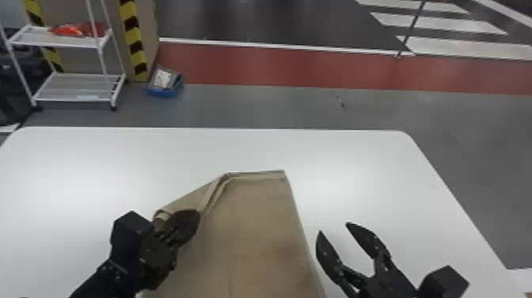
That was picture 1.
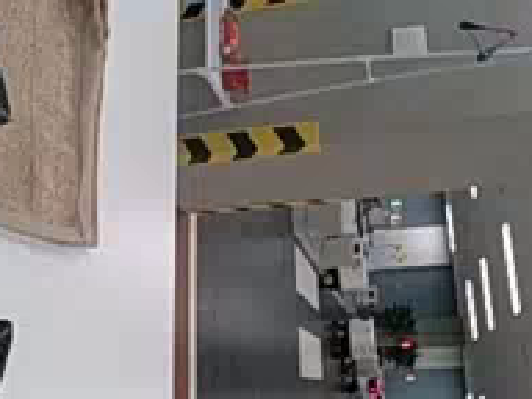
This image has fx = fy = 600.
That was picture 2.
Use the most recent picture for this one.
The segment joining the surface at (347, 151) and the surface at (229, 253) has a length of 1.84 m.
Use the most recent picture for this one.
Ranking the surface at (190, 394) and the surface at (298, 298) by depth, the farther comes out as the surface at (298, 298).
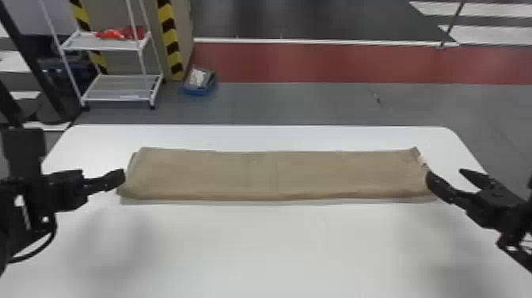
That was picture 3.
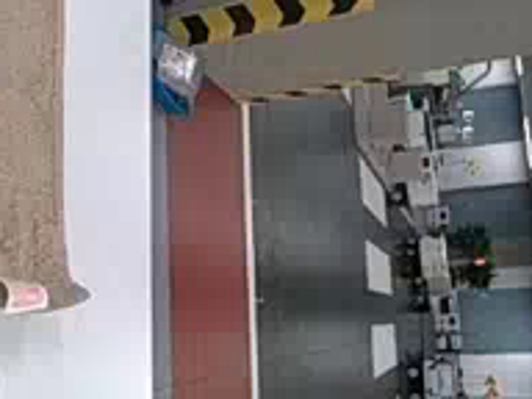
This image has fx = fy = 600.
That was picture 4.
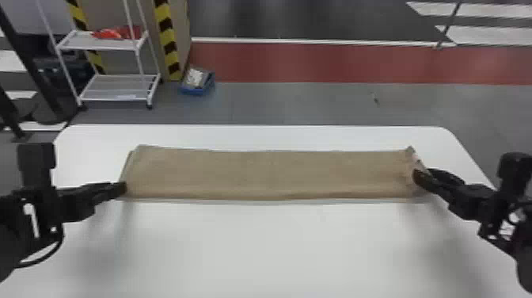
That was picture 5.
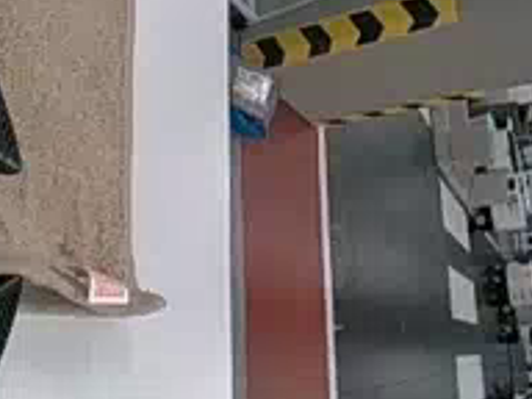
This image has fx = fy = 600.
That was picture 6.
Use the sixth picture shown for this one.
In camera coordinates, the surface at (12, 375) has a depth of 0.23 m.
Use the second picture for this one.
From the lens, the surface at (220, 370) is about 3.63 m away.
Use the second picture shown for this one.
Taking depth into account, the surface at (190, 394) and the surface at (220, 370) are 0.63 m apart.
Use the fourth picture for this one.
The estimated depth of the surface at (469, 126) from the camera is 12.70 m.
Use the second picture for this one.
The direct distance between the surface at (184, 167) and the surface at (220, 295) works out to 1.49 m.
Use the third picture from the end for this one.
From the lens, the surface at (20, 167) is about 0.30 m away.
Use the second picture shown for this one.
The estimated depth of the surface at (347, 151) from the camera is 2.42 m.
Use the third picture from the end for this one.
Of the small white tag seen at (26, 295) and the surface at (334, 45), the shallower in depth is the small white tag seen at (26, 295).
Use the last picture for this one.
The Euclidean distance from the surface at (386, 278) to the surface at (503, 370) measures 6.85 m.
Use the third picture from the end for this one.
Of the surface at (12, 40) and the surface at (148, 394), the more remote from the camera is the surface at (148, 394).
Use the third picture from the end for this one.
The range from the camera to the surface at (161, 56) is 2.14 m.
